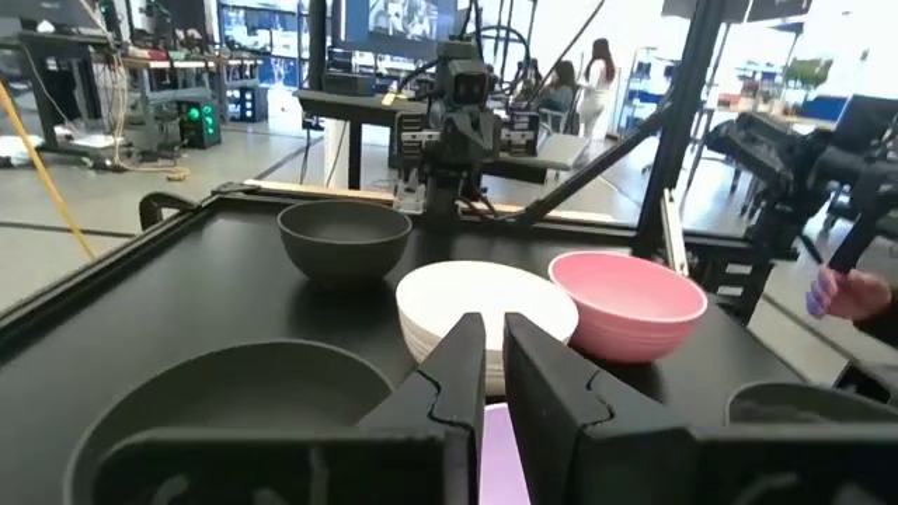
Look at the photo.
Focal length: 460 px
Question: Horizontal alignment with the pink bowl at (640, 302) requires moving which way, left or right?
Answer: right

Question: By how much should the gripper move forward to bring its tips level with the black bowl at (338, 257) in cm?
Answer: 34.2

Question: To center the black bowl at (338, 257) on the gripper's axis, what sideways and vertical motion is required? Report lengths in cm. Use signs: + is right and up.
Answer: -12.8, -10.5

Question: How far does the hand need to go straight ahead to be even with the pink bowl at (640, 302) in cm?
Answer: 35.5

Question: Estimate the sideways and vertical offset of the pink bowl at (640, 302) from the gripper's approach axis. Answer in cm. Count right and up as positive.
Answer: 19.5, -16.1

